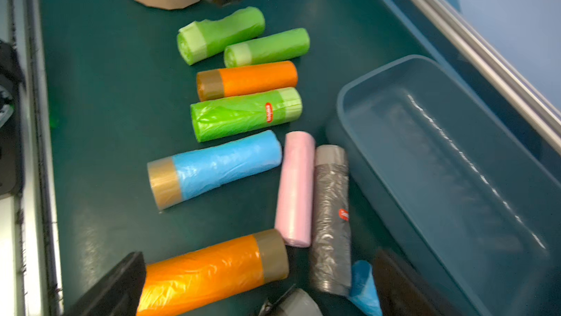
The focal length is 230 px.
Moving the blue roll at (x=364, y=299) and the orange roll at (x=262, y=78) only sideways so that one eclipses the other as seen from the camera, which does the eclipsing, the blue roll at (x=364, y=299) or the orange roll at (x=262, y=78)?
the blue roll

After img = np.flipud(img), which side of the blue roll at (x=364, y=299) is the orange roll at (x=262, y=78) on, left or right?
left

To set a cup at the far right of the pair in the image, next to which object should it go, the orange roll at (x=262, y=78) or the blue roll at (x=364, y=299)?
the blue roll

